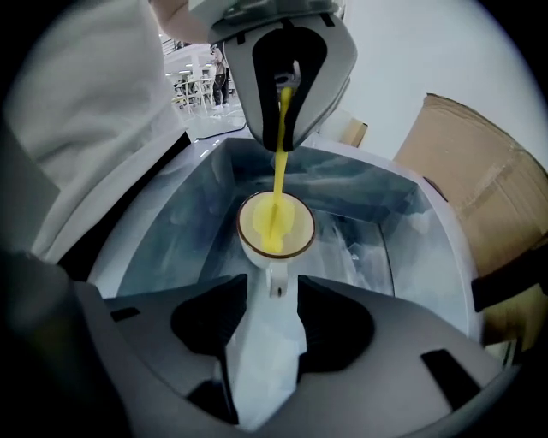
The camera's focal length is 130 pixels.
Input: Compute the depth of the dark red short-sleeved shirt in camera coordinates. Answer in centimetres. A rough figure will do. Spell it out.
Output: not in this picture
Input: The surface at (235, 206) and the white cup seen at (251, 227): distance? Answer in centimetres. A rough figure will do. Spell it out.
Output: fifteen centimetres
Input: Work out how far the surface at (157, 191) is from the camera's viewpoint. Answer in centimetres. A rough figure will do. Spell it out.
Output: ten centimetres
